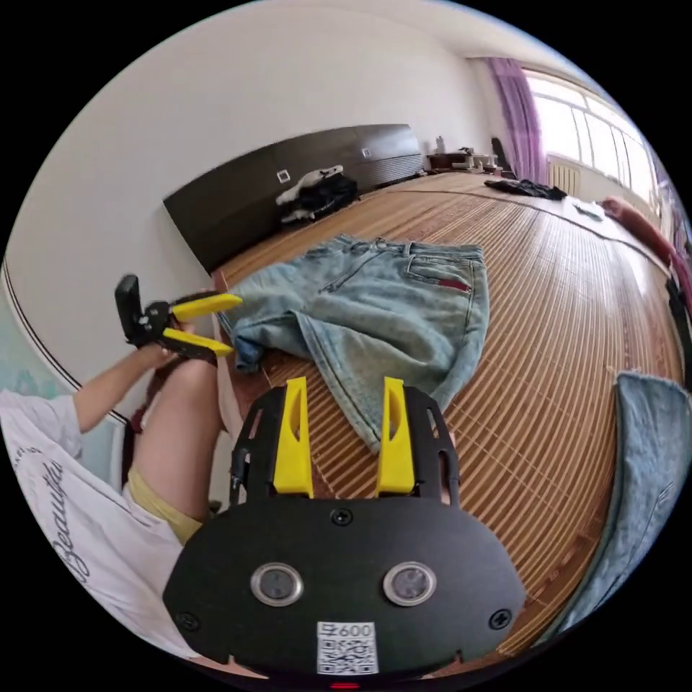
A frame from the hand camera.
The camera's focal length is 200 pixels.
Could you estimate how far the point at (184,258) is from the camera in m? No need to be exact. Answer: Close to 1.9 m.
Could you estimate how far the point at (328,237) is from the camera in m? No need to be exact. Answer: Close to 1.1 m.
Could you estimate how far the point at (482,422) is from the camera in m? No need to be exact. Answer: Close to 0.3 m.
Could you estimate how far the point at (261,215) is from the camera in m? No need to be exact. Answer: Close to 2.0 m.
